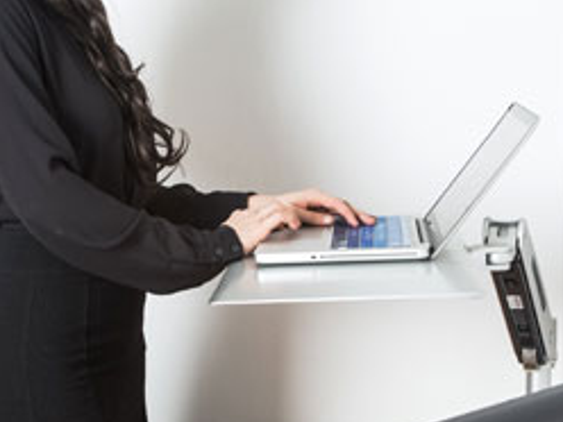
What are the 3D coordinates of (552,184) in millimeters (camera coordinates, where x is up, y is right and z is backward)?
(50, 519, -2650)

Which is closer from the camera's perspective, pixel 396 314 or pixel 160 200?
pixel 160 200

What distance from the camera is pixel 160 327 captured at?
2.81 m

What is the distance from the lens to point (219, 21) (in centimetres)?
269

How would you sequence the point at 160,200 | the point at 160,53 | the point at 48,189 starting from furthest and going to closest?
the point at 160,53
the point at 160,200
the point at 48,189

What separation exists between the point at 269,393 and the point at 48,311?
3.20ft

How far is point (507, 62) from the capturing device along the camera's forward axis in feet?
8.64

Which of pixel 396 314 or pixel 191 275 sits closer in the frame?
pixel 191 275

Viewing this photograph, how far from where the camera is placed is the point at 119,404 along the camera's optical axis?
1.98m

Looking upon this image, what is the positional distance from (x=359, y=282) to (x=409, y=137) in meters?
1.03

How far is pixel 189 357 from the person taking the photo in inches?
111

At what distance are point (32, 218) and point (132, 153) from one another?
294 mm

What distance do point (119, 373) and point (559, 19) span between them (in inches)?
45.1

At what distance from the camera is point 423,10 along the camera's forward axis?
2643mm

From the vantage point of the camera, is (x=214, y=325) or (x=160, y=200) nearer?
(x=160, y=200)

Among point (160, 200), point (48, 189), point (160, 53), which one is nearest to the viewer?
point (48, 189)

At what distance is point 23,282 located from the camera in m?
1.92

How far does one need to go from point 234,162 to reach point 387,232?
79 cm

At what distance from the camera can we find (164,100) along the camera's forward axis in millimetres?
2735

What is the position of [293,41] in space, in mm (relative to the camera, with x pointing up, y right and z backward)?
(330, 24, -2680)

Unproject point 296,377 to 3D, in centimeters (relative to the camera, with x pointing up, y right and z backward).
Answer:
(-34, 3, -280)

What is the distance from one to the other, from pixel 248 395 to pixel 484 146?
1.02 metres

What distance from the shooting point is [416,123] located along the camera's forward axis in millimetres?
2680
